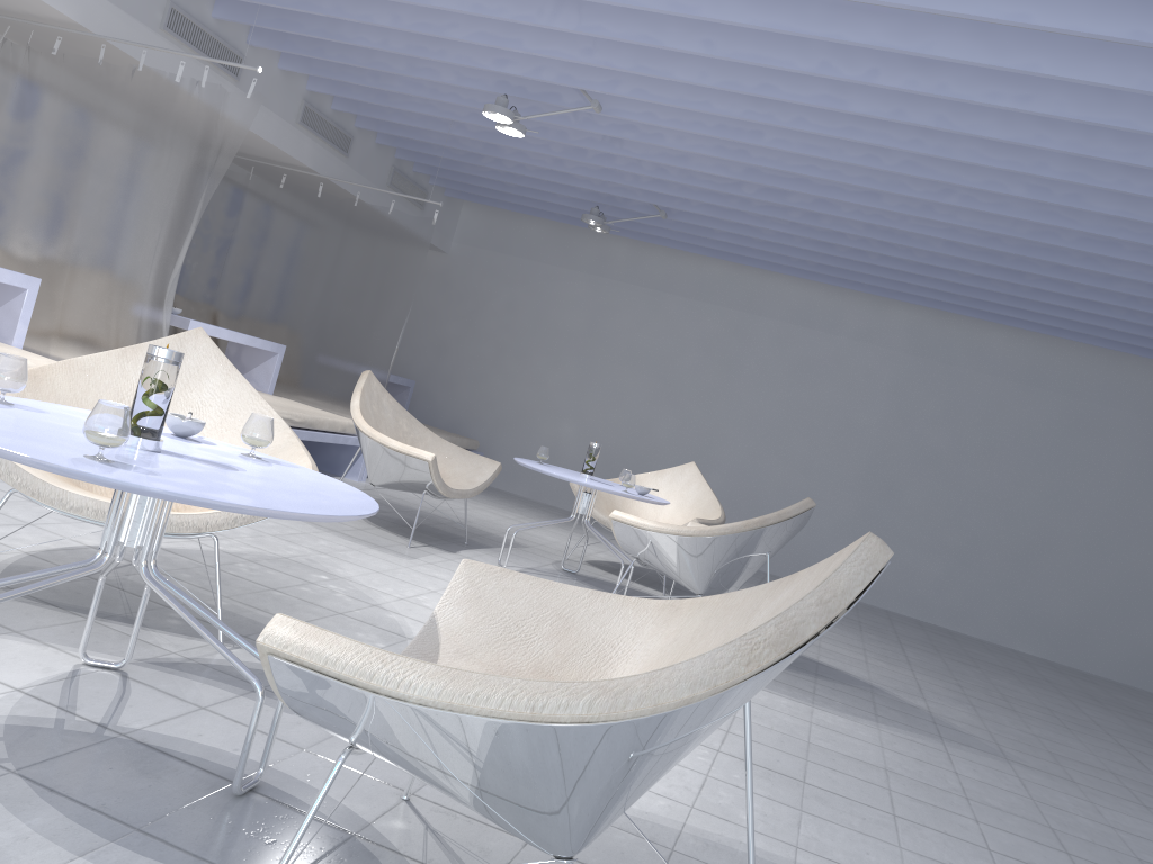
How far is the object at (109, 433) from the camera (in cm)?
156.0
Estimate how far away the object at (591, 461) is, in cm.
510.4
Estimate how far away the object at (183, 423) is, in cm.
212.7
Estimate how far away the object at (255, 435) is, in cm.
212.9
